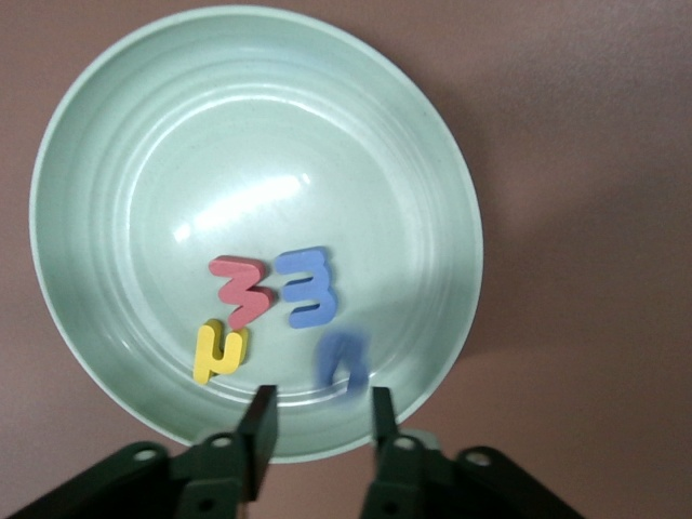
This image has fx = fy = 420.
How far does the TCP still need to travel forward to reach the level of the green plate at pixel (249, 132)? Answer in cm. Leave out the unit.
3.4
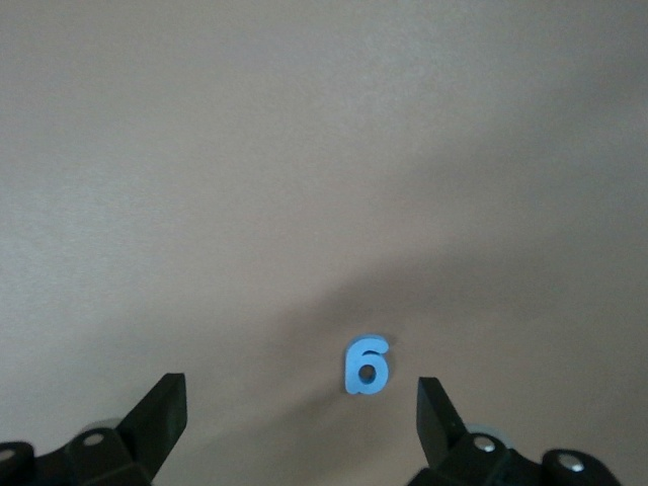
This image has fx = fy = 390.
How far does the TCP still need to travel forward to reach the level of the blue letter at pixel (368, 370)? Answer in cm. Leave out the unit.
5.9
